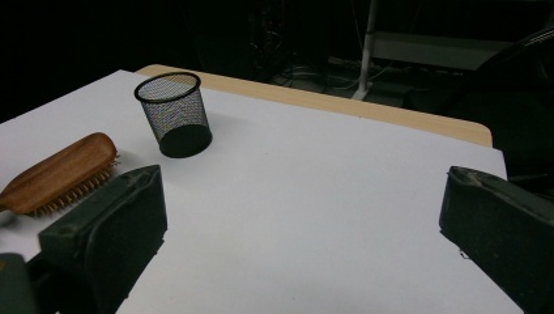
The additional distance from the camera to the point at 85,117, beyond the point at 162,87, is 0.11 m.
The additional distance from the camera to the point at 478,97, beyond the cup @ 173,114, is 0.53 m.
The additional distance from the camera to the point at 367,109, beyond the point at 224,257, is 0.24 m.
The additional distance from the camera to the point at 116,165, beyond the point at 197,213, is 0.08 m.
